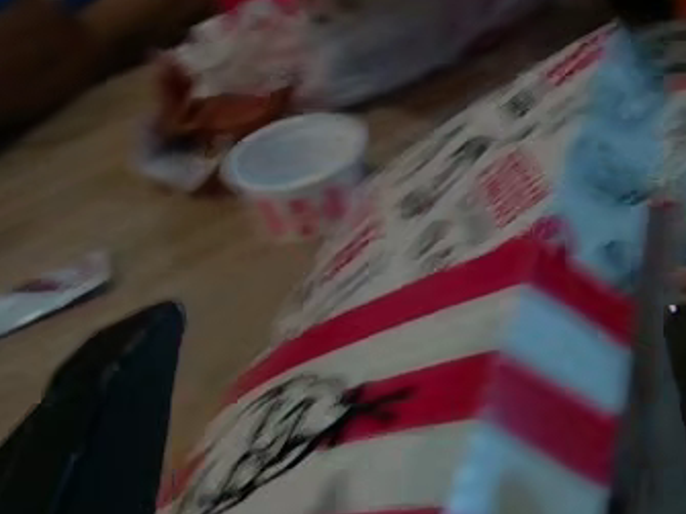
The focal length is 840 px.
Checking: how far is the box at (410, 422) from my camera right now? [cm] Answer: 15.0 cm
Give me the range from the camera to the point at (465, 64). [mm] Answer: 542 mm
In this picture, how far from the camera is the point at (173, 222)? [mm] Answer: 460 mm
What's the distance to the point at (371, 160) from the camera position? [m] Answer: 0.469 m
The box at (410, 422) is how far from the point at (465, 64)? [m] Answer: 0.428 m
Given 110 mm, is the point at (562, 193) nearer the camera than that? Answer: No
